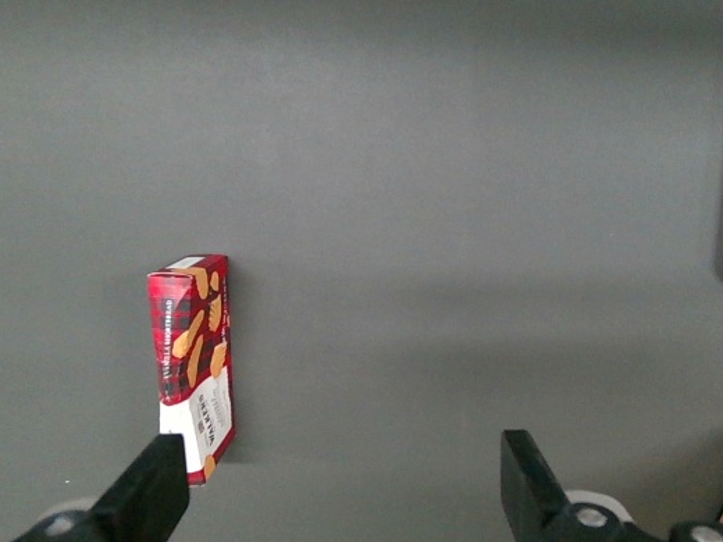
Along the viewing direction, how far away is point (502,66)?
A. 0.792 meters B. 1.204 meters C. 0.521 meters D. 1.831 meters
C

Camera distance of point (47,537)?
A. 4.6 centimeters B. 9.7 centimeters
B

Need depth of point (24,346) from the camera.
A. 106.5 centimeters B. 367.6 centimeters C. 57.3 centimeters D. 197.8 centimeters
C

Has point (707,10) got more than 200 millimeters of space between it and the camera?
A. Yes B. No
A

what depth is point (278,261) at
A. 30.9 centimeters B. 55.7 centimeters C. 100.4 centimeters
B

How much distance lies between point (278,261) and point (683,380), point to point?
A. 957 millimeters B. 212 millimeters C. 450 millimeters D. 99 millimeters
C

